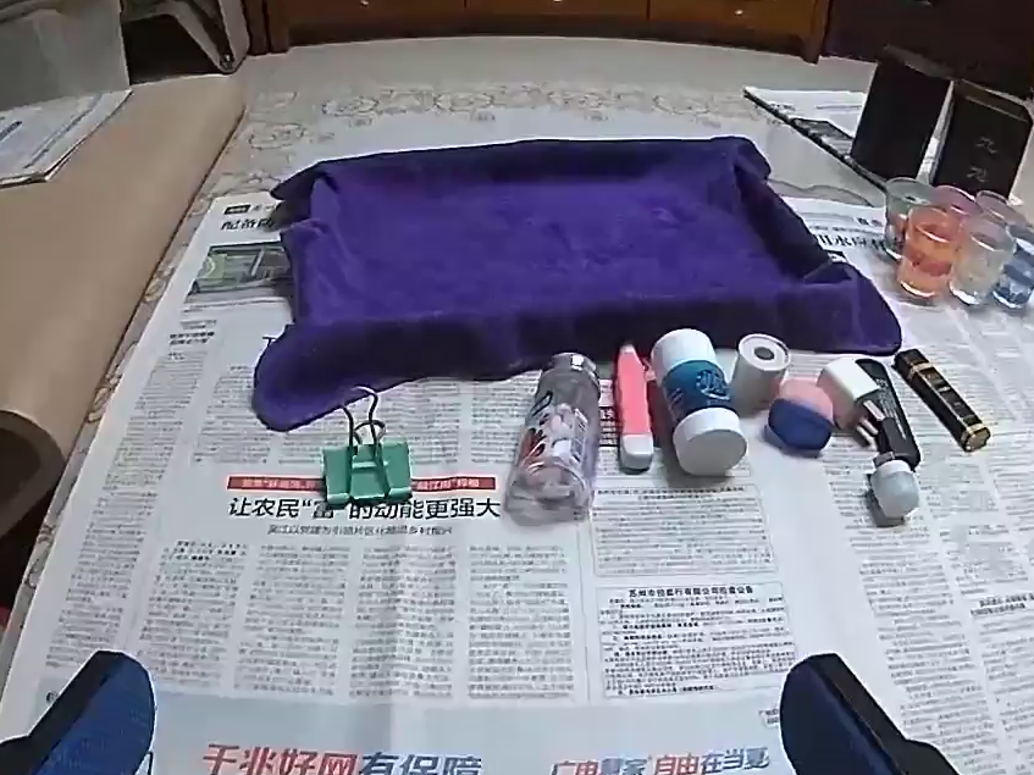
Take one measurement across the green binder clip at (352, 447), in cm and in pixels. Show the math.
True size ≈ 3.7 cm
Endpoints: (325, 451), (398, 441)
Apparent size = √((398 − 325)² + (451 − 441)²) = 74 px
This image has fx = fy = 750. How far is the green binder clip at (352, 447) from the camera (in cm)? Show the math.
Distance = focal length × true size / apparent size = 750 × 3.7 / 74 = 37.5 cm
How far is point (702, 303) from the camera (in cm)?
40.7
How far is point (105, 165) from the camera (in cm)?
53.6
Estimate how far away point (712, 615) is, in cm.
31.2
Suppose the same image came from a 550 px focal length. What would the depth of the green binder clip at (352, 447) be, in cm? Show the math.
Distance = focal length × true size / apparent size = 550 × 3.7 / 74 = 27.5 cm
